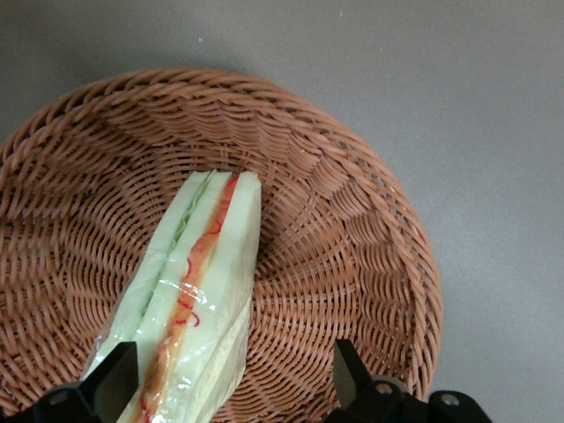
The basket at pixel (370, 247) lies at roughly 21.2 cm from the camera.
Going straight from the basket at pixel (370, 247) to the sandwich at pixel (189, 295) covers 11.3 cm.
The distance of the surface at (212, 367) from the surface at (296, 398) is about 12.7 cm.
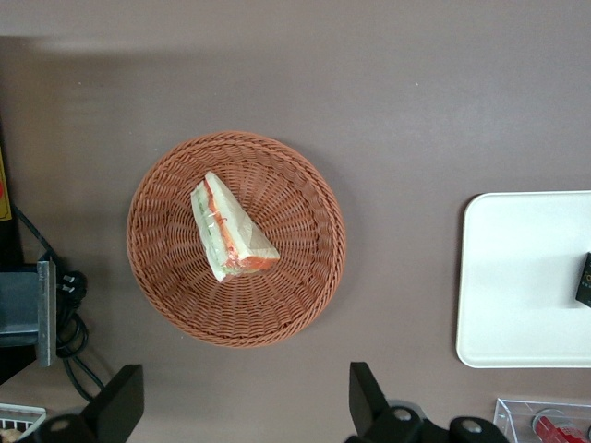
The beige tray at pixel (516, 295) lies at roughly 51.9 cm from the camera.
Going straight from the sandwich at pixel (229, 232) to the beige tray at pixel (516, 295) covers 42.2 cm.
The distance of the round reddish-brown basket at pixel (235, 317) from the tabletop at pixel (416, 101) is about 39.6 cm.
